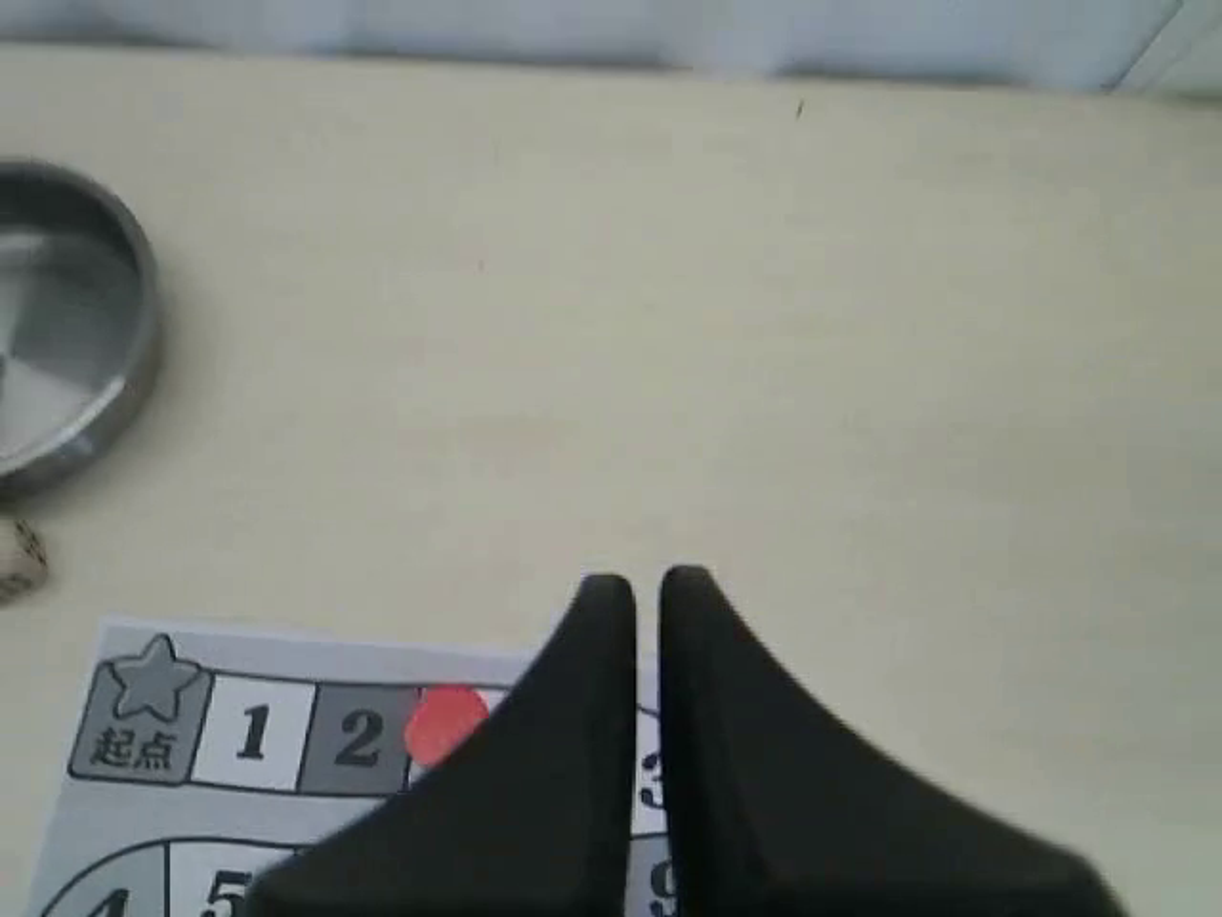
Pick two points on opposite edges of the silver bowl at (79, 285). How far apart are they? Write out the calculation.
True size ~ 15.0 cm
Edge pixels: (80, 176), (80, 467)
Size in the image = 467 - 176 = 291 px
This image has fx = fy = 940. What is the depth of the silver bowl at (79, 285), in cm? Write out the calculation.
Depth = focal length * true size / size in the image = 940 * 15.0 / 291 = 48.5 cm
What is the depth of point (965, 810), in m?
0.064
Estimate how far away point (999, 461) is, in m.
0.498
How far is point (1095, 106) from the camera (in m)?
0.601
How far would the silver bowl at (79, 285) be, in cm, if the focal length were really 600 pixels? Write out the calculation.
Depth = focal length * true size / size in the image = 600 * 15.0 / 291 = 30.9 cm
